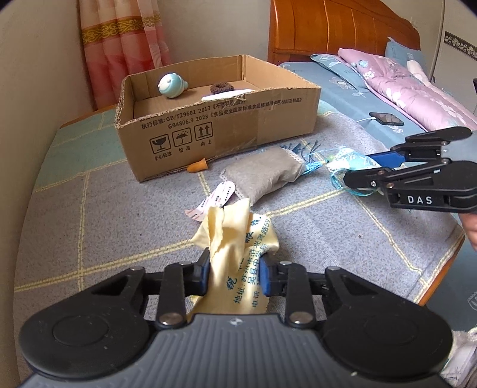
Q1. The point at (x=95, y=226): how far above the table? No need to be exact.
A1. 0 centimeters

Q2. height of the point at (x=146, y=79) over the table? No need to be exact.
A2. 5 centimeters

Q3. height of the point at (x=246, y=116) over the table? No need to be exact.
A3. 5 centimeters

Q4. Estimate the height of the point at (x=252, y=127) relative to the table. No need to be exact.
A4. 3 centimeters

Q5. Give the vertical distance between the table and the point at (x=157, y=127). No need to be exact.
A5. 6 centimeters

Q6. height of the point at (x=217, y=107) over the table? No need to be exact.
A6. 7 centimeters

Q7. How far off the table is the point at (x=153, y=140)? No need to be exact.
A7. 5 centimeters

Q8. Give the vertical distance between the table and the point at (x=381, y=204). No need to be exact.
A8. 0 centimeters

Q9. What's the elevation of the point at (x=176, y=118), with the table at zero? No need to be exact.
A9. 7 centimeters

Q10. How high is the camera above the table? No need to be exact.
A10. 17 centimeters

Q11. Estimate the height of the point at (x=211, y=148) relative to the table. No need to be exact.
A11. 2 centimeters

